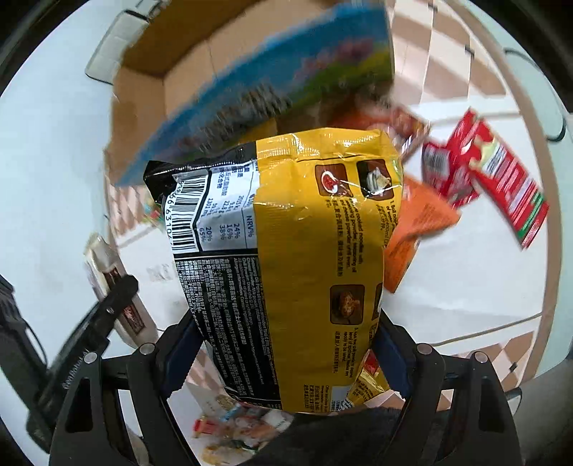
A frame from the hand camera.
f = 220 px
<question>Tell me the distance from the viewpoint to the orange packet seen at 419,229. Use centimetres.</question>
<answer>Approx. 19.3 centimetres.</answer>
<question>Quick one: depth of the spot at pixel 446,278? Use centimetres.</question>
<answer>Approx. 20.1 centimetres.</answer>
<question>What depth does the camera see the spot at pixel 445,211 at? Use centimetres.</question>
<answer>Approx. 18.1 centimetres.</answer>
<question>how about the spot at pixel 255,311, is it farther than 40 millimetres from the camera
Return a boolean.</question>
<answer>True</answer>
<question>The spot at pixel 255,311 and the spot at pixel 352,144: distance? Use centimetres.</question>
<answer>Approx. 7.5 centimetres.</answer>
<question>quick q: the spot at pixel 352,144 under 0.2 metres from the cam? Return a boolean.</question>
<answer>True</answer>
